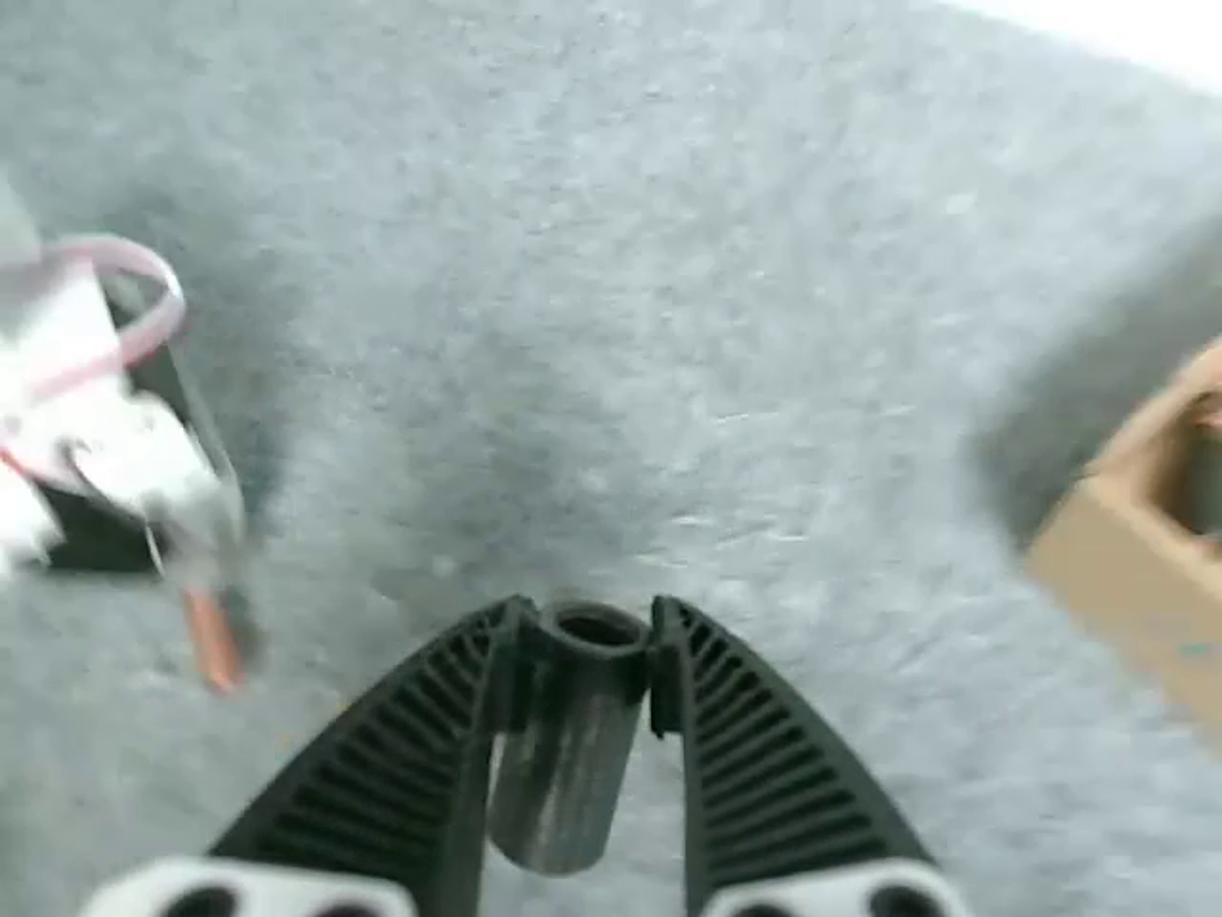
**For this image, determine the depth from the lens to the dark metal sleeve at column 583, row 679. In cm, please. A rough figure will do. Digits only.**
12

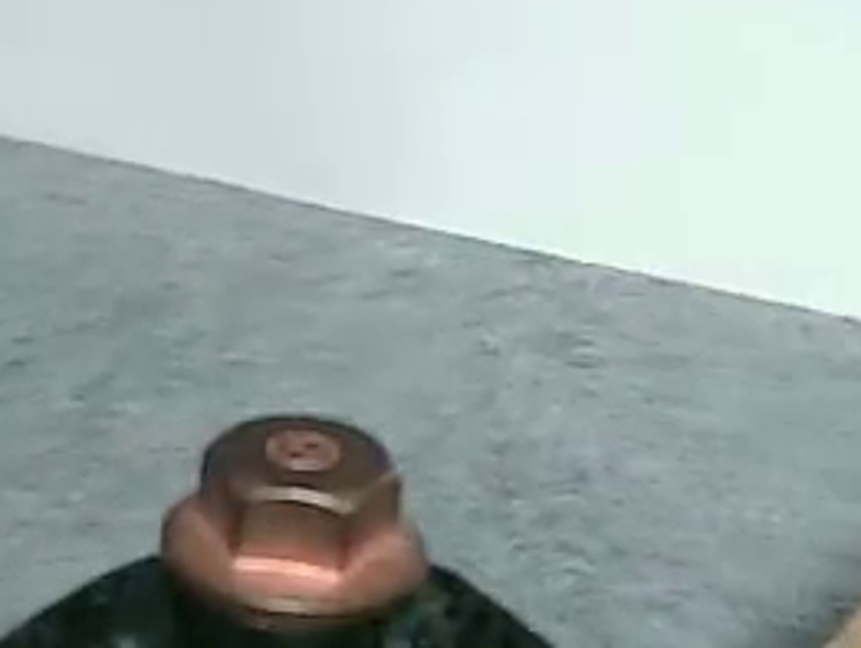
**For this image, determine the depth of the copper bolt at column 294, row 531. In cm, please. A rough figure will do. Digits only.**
12

